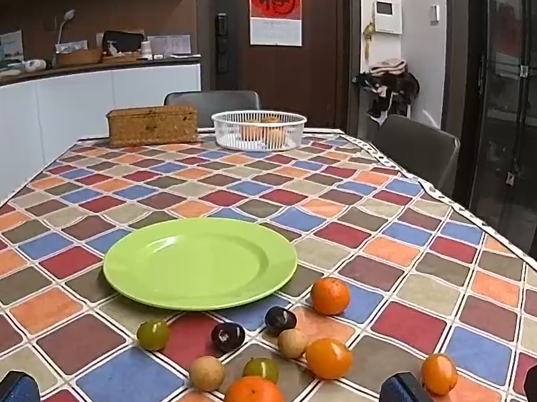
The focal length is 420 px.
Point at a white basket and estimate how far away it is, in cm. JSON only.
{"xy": [238, 130], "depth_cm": 100.8}
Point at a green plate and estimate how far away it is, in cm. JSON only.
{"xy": [204, 263], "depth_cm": 48.8}
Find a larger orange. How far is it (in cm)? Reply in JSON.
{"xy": [253, 400], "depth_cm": 26.5}
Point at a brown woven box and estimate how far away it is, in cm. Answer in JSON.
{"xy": [171, 124], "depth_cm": 111.9}
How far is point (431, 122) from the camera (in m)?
1.954
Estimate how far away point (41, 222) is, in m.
0.640
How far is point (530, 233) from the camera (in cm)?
139.0
